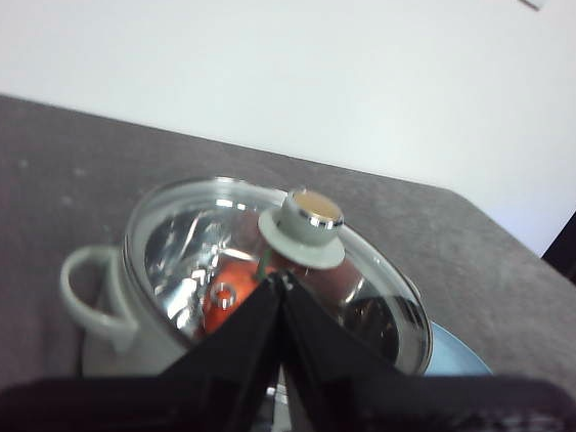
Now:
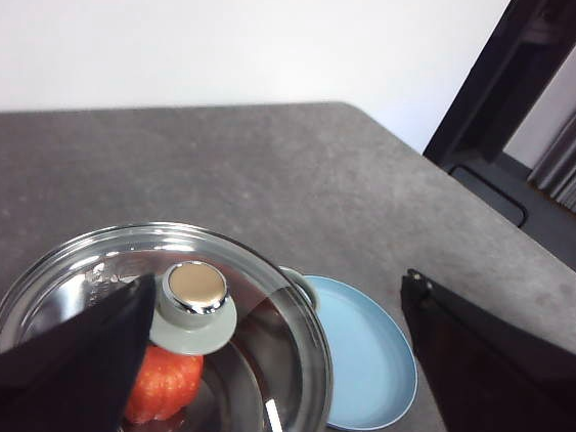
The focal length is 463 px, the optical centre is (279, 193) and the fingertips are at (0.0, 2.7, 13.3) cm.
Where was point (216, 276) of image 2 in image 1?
[332, 207]
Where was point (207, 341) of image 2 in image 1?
[315, 258]
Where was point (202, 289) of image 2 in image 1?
[320, 208]
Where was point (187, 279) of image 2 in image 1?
[309, 200]
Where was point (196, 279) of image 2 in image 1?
[316, 202]
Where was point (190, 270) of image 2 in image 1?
[311, 197]
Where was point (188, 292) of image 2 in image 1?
[308, 206]
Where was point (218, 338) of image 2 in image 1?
[324, 260]
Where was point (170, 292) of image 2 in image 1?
[293, 203]
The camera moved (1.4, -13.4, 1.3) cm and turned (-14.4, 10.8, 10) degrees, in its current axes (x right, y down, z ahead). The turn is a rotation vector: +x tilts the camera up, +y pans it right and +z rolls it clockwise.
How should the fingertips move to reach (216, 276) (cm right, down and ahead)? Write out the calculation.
In image 1: (332, 207)
Lens distortion: small
Without the rotation = (332, 207) rotated by (14.4, -10.8, -10) degrees = (236, 87)
Shift in y = 87 - 276 = -189 px
Pixels from centre = 87 - 193 = -106 px
Depth = (focal length × move down - pixels from centre × move ahead) / shift = (463 × (-13.4) - (-106) × 1.3) / (-189) = (-6204.2 - (-137.8)) / (-189) = -6066.4 / (-189) = 32.1 cm
Right of the camera = (x - centre x) × depth / focal length = (216 - 279) × 32.1 / 463 = -4.4 cm
Down from the camera = (y - centre y) × depth / focal length = (276 - 193) × 32.1 / 463 = 5.8 cm
From the fingertips = (right, down, depth) - fingertips = (-4.4, 5.8, 32.1) - (0.0, 2.7, 13.3) = (-4.4, 3.1, 18.8) cm
Between the fingers? no
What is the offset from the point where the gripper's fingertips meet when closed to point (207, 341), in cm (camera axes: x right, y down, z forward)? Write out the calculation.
In image 1: (315, 258)
Lens distortion: small
Without the rotation = (315, 258) rotated by (14.4, -10.8, -10) degrees = (228, 142)
Shift in y = 142 - 341 = -199 px
Pixels from centre = 142 - 193 = -51 px
Depth = (focal length × move down - pixels from centre × move ahead) / shift = (463 × (-13.4) - (-51) × 1.3) / (-199) = (-6204.2 - (-66.3)) / (-199) = -6137.9 / (-199) = 30.8 cm
Right of the camera = (x - centre x) × depth / focal length = (207 - 279) × 30.8 / 463 = -4.8 cm
Down from the camera = (y - centre y) × depth / focal length = (341 - 193) × 30.8 / 463 = 9.8 cm
From the fingertips = (right, down, depth) - fingertips = (-4.8, 9.8, 30.8) - (0.0, 2.7, 13.3) = (-4.8, 7.1, 17.5) cm
Between the fingers? no
